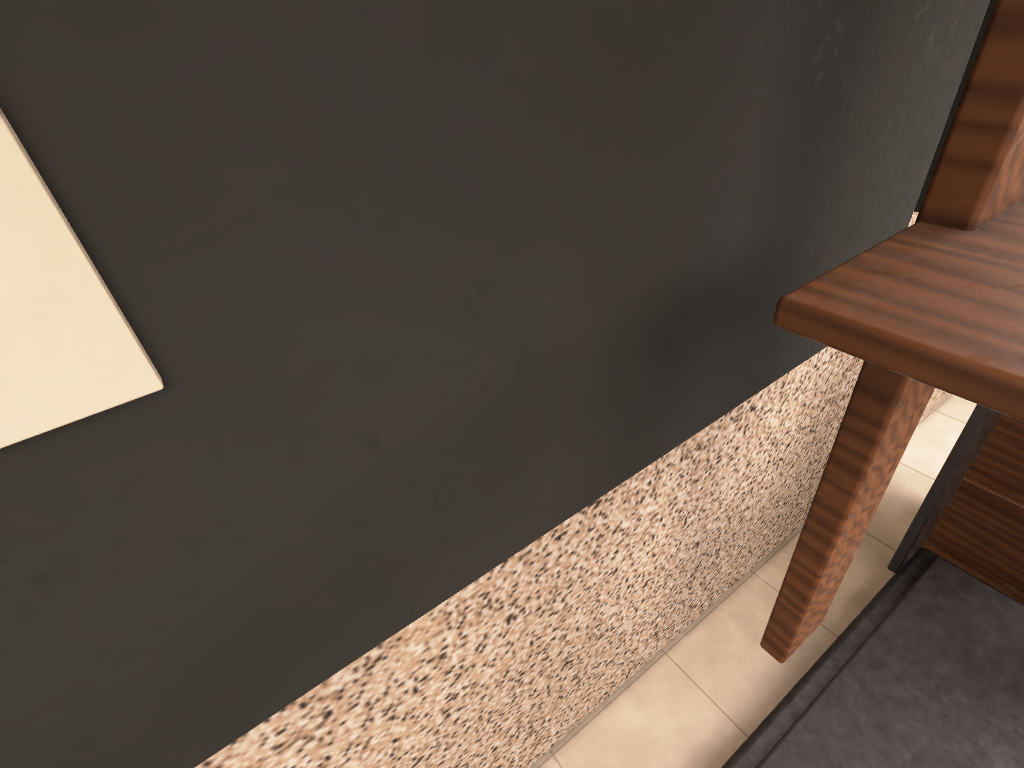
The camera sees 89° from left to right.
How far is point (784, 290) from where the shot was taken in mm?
1181

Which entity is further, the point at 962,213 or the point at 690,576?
the point at 690,576

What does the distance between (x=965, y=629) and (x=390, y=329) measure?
2438mm

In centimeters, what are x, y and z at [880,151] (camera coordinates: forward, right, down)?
(115.7, 82.3, -51.9)

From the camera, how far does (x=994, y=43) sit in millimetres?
602

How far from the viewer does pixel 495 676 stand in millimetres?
1404

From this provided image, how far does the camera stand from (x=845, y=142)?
1054 mm

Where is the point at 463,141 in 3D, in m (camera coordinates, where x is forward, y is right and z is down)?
(0.581, -0.054, -0.272)

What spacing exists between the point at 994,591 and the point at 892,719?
2.503ft

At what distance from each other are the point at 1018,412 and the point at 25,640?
98.5cm

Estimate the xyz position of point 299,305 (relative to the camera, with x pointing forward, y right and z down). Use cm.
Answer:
(55.5, -22.8, -8.4)

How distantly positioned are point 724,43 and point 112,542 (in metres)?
1.00

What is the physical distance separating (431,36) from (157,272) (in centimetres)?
34.6

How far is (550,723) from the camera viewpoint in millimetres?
1794

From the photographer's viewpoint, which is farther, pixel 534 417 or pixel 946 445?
pixel 946 445

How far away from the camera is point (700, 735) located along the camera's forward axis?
1.90 m

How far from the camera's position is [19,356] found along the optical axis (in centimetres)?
42.1

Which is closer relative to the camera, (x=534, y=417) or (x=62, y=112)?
(x=62, y=112)

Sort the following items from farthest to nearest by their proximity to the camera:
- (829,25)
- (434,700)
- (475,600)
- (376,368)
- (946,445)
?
(946,445) → (434,700) → (475,600) → (829,25) → (376,368)

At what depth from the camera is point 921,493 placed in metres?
2.68

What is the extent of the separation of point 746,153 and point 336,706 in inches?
51.54

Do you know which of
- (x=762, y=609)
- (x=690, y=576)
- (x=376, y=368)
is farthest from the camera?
(x=762, y=609)

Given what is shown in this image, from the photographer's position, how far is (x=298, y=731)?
3.355ft
